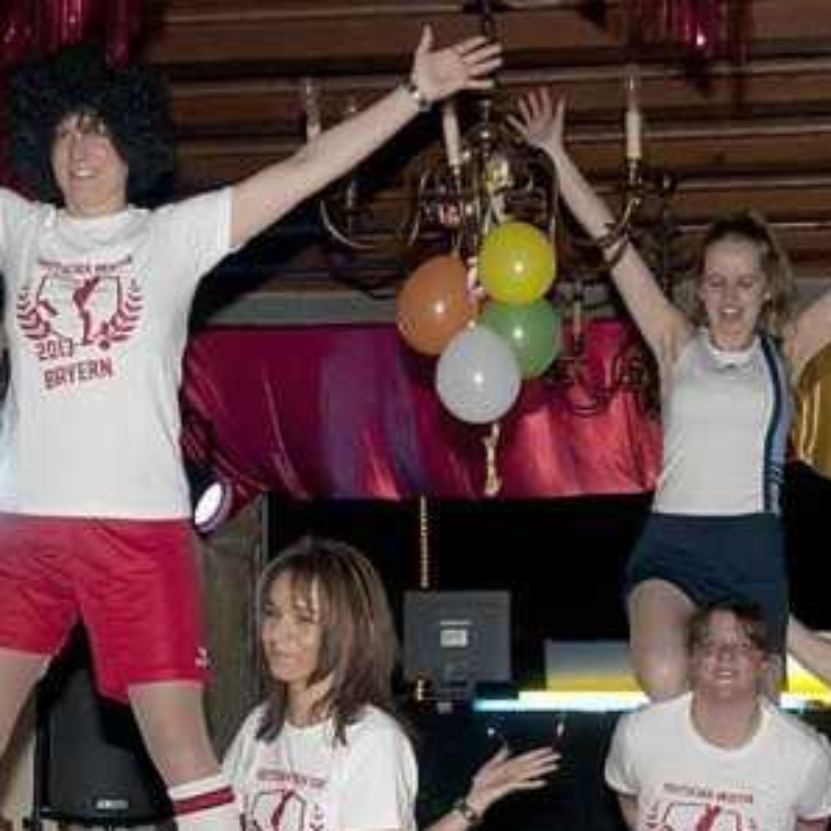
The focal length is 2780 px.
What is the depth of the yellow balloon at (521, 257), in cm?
659.8
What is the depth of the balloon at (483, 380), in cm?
643.0
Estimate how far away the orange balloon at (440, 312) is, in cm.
670.3
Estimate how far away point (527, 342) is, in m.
6.676
